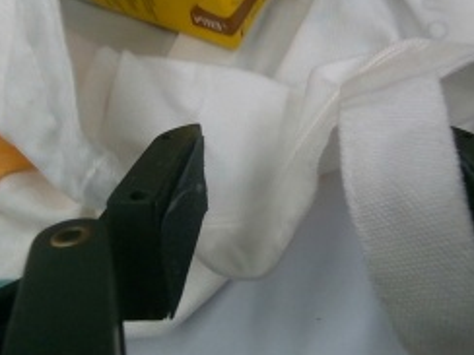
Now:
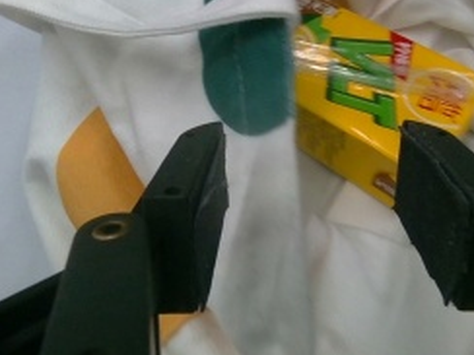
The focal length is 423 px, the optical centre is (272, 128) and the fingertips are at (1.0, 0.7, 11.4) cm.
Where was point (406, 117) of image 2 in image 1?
out of view
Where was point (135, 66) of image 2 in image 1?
out of view
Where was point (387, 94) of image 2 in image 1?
out of view
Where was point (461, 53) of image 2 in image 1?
out of view
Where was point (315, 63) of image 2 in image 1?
out of view
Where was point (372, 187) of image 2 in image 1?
[194, 27]
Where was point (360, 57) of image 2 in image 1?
out of view
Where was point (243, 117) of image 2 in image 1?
out of view
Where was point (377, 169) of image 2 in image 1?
[191, 5]
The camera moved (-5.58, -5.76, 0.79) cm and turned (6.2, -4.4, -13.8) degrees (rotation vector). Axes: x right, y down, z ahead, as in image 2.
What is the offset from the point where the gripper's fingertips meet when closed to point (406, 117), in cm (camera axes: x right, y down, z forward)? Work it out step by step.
Match in image 1: out of view, so can't triangulate
Depth by eye ≈ 17.7 cm
Right of the camera = (x - centre x) · depth / focal length = (406 - 272) · 17.7 / 423 = 5.6 cm
Down from the camera = (y - centre y) · depth / focal length = (117 - 128) · 17.7 / 423 = -0.5 cm
From the fingertips = (right, down, depth) - fingertips = (5.6, -0.5, 17.7) - (1.0, 0.7, 11.4) = (4.6, -1.2, 6.3) cm
If I closed now, would that point be between the fingertips? no
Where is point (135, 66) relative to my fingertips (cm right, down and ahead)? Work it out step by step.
Match in image 1: out of view, so can't triangulate
Depth by eye ≈ 17.6 cm
Right of the camera = (x - centre x) · depth / focal length = (135 - 272) · 17.6 / 423 = -5.7 cm
Down from the camera = (y - centre y) · depth / focal length = (66 - 128) · 17.6 / 423 = -2.6 cm
From the fingertips = (right, down, depth) - fingertips = (-5.7, -2.6, 17.6) - (1.0, 0.7, 11.4) = (-6.7, -3.3, 6.2) cm
If I closed now, would that point be between the fingertips? no
